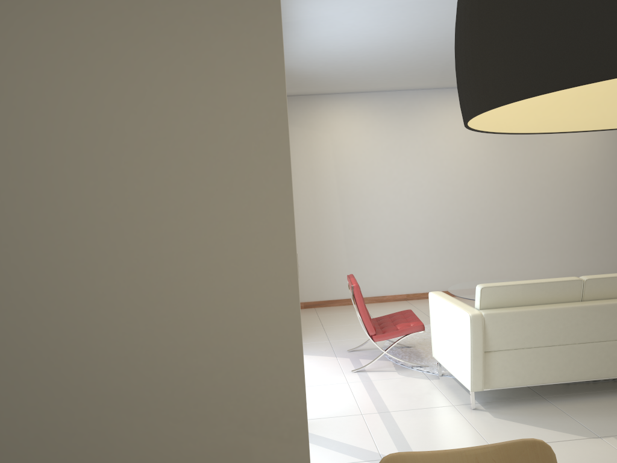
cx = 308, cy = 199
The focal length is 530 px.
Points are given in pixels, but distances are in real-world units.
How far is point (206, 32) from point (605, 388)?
402cm

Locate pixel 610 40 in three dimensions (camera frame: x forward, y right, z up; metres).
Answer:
(0.46, 0.26, 0.14)

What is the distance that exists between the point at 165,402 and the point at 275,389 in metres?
0.43

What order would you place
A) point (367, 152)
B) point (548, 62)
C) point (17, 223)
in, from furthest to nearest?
point (367, 152) > point (17, 223) > point (548, 62)

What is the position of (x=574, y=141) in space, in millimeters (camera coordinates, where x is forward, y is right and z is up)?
(8315, 4147, 904)

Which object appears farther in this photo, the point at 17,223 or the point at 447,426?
the point at 447,426

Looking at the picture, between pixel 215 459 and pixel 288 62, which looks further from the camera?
pixel 288 62

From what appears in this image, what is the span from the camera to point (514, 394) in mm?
4160

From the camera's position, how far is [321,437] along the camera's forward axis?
3619 millimetres

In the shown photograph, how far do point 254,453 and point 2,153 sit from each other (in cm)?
153

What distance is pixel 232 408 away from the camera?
2.12m

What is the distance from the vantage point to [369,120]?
318 inches

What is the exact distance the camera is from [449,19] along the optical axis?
194 inches

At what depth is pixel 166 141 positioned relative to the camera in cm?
211

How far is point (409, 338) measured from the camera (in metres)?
5.93

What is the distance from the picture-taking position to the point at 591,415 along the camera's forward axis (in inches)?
145

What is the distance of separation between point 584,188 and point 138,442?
804 cm

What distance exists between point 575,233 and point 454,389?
5048 mm

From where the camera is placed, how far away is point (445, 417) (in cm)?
382

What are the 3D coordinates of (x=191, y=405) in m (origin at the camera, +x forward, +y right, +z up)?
(2.11, -0.46, -0.81)

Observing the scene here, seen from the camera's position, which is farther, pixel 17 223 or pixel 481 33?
pixel 17 223

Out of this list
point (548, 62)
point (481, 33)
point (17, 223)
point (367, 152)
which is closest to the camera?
point (548, 62)

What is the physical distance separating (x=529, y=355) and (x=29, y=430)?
324cm
